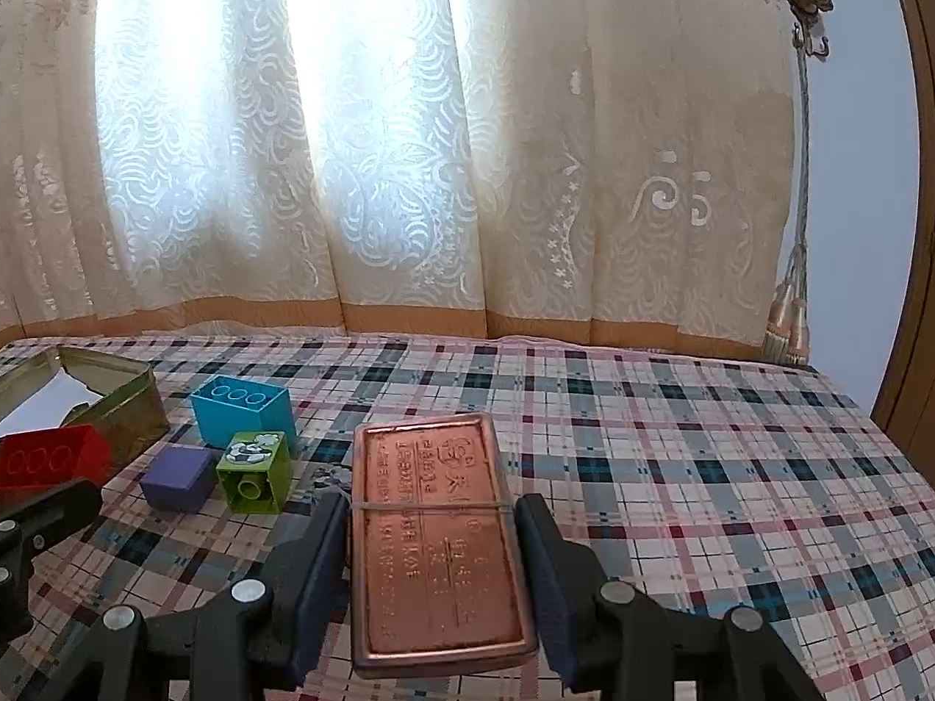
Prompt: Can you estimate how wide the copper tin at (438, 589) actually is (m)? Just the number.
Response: 0.040

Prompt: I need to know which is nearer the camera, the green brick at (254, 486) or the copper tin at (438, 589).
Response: copper tin

